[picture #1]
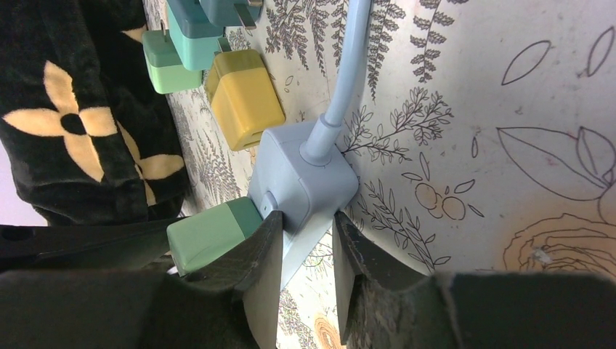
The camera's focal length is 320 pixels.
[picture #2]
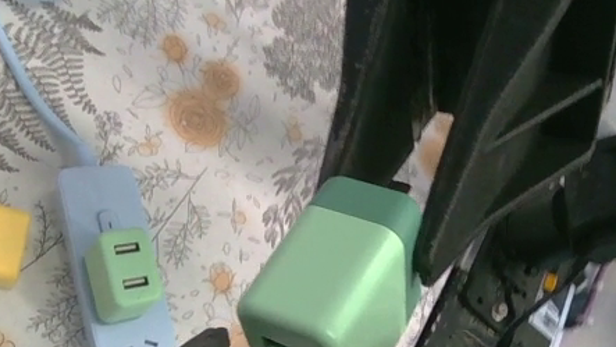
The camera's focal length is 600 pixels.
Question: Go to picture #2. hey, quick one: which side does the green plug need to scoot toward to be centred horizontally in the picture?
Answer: right

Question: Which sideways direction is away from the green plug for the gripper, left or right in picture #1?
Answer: right

